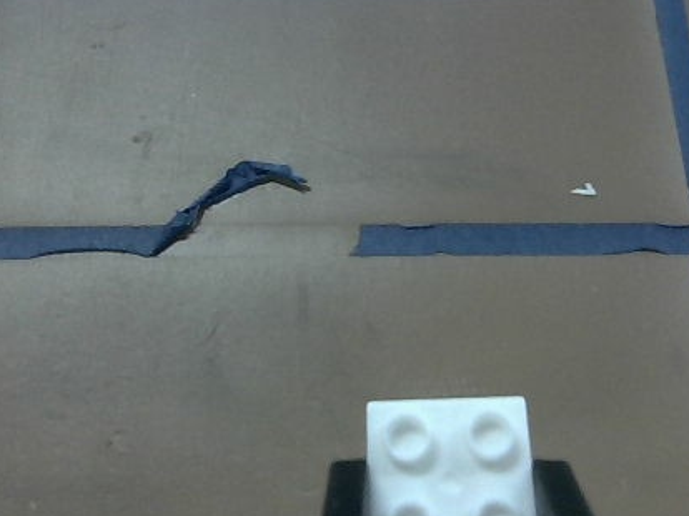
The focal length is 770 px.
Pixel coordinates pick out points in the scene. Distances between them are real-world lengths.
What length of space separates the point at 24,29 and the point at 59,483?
149mm

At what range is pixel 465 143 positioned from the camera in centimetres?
23.7

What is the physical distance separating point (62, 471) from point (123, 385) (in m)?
0.026

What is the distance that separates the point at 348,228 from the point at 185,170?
2.12 inches

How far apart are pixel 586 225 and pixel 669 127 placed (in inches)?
1.76

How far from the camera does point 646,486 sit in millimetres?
198

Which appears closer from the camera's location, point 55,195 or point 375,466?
point 375,466

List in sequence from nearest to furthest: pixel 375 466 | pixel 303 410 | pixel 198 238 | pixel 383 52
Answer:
1. pixel 375 466
2. pixel 303 410
3. pixel 198 238
4. pixel 383 52

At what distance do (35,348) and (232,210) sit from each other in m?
0.066

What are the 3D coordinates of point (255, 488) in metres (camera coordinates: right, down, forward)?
(-0.023, 0.060, 0.204)

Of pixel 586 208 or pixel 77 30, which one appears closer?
pixel 586 208

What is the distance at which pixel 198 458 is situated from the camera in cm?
20.8

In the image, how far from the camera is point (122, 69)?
0.254 m

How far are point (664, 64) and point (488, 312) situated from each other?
10.4cm

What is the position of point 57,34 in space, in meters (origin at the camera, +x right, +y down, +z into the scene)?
(-0.095, -0.074, 0.260)

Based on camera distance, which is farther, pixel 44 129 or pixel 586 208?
pixel 44 129

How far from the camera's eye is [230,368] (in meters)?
0.216

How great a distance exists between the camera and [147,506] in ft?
0.671

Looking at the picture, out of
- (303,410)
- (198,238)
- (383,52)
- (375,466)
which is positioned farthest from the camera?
(383,52)

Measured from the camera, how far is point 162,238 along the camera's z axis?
23.0cm

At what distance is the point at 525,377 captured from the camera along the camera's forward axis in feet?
0.689

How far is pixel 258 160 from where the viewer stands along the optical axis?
0.239 meters

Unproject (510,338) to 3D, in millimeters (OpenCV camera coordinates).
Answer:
(46, 22, 214)
